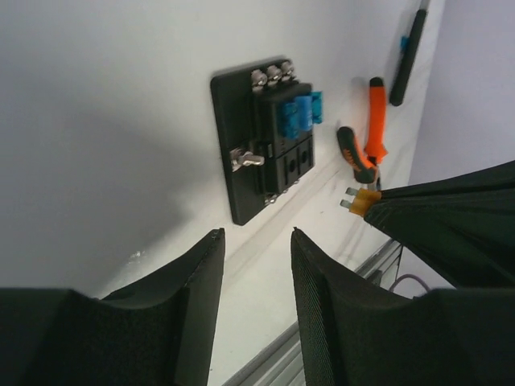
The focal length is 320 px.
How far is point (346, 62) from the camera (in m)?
0.276
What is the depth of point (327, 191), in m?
0.302
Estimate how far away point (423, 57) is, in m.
0.530
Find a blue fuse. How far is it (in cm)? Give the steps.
Location: (302, 102)
Opposite edges: (302, 96), (306, 130)
Size in the image = √((306 − 302)² + (130 − 96)²) = 34 px
True size ≈ 1.9 cm
Depth = focal length × true size / size in the image = 320 × 1.9 / 34 = 17.9 cm
